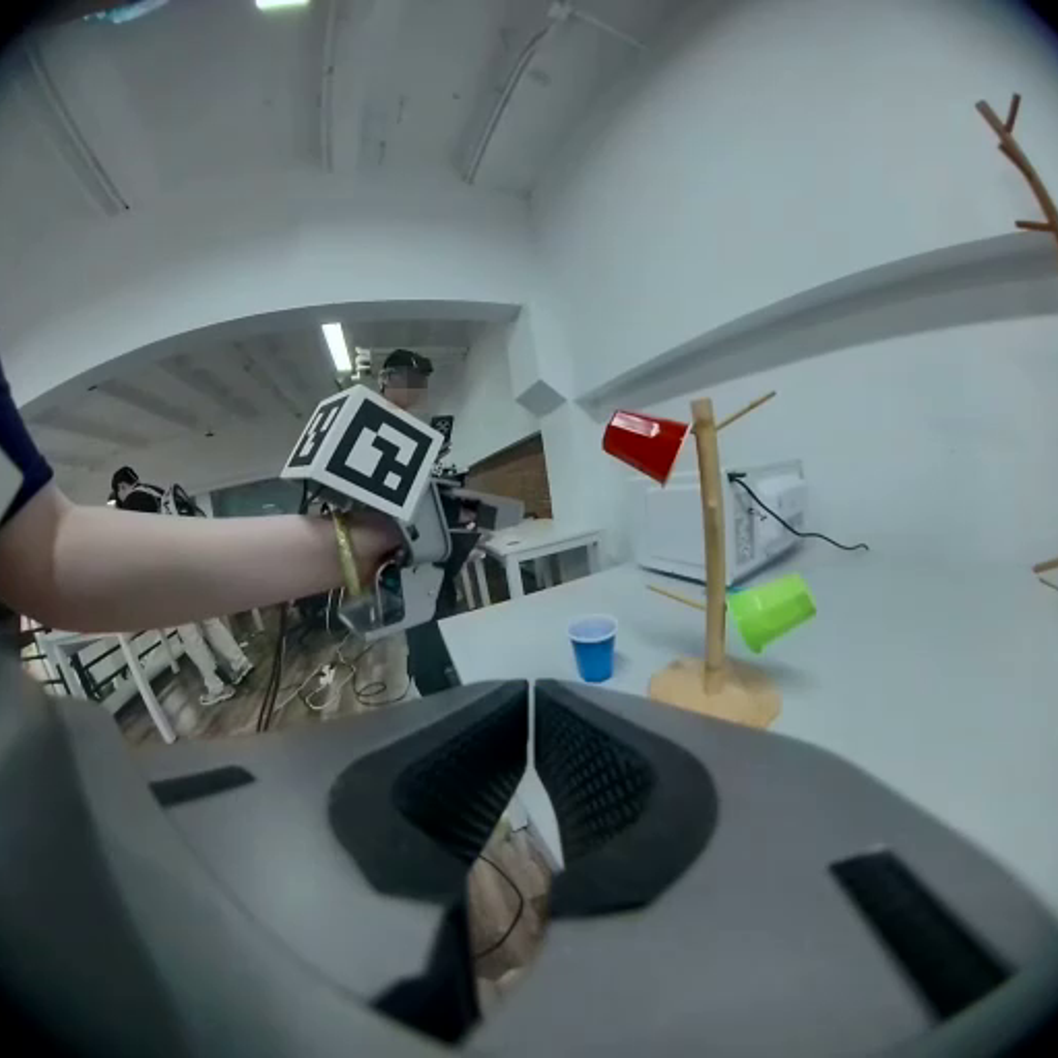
the red cup at x=645, y=443 est. width = 5 cm
sensor-to-blue cup at x=585, y=629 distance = 43 cm
the red cup at x=645, y=443 camera distance = 28 cm
line length the red cup at x=645, y=443 to the blue cup at x=585, y=629 = 28 cm
max dimension of the red cup at x=645, y=443 = 7 cm
